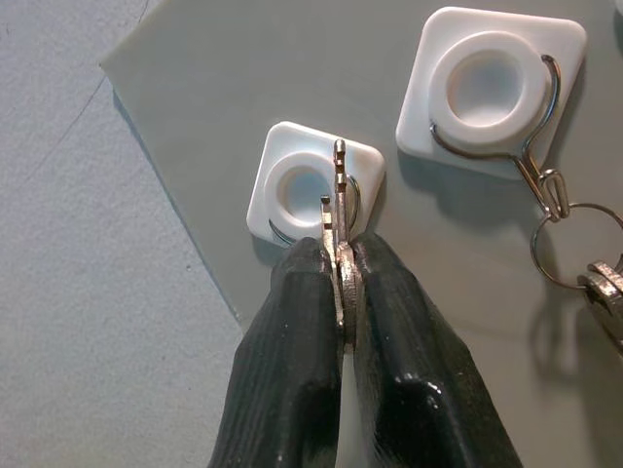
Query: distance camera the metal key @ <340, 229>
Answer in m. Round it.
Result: about 0.11 meters
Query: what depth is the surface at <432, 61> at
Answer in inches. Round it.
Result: about 4 inches
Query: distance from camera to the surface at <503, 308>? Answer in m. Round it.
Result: about 0.11 meters
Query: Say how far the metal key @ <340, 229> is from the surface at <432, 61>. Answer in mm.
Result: about 50 millimeters
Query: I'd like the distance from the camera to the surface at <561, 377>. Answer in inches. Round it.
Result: about 4 inches
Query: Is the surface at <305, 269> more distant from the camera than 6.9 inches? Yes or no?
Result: no
